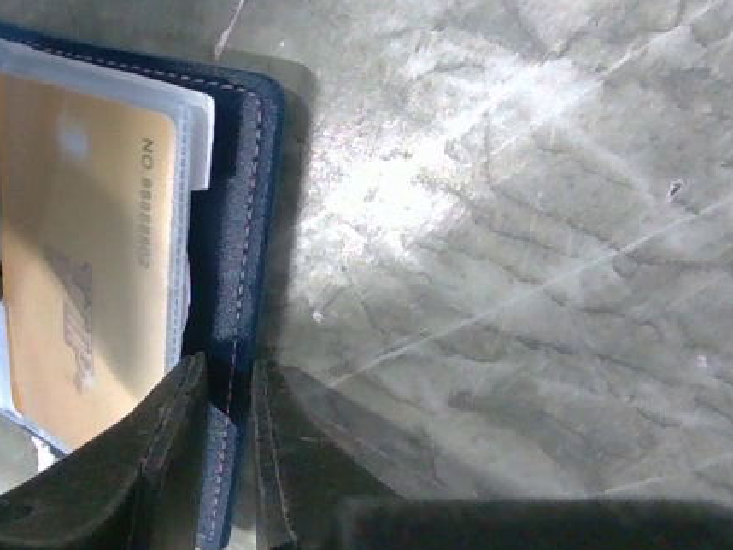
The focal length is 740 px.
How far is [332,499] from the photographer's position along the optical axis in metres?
0.079

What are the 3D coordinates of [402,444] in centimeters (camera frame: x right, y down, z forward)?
(0.6, 3.2, 14.2)

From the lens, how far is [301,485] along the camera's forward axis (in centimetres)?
8.2

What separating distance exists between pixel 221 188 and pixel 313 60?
0.030 metres

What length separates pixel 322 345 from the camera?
0.144 m

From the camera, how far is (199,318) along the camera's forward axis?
0.493ft

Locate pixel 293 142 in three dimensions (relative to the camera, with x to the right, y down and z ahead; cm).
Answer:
(-1.4, -2.4, 13.4)

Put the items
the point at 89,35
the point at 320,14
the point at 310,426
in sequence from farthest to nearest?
1. the point at 89,35
2. the point at 320,14
3. the point at 310,426

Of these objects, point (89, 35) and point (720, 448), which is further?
point (89, 35)

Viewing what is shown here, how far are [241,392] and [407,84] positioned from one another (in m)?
0.071

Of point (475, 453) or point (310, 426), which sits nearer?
point (310, 426)

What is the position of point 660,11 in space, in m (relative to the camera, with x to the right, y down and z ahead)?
(0.038, -0.035, 0.105)

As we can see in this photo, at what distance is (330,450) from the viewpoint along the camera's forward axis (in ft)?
0.311

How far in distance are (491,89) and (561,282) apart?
32 mm

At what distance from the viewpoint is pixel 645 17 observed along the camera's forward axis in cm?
10.6

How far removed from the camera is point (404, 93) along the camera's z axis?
12.3cm

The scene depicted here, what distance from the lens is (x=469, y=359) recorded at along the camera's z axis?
131 millimetres

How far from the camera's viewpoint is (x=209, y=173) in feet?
0.454

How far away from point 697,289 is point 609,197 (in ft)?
0.059

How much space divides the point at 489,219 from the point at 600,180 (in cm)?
1.8

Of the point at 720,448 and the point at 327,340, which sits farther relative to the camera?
the point at 327,340

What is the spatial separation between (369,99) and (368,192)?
1.6cm

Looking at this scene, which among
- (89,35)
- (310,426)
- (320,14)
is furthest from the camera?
(89,35)
